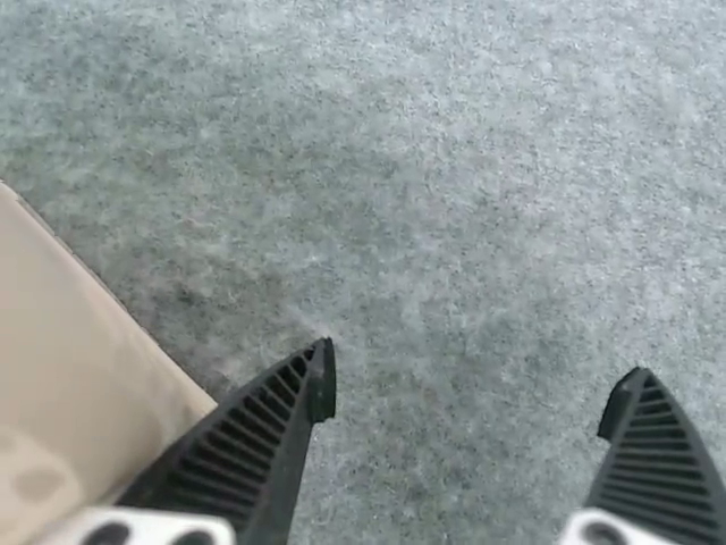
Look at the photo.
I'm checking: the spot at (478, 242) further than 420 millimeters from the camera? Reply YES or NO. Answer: NO
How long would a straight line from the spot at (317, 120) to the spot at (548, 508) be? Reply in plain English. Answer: 163 millimeters
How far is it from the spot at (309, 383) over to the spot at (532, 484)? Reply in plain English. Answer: Around 99 millimeters, point to point.
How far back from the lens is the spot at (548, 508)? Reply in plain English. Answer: 170 millimeters.
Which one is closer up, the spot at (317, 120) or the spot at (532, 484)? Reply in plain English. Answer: It's the spot at (532, 484).
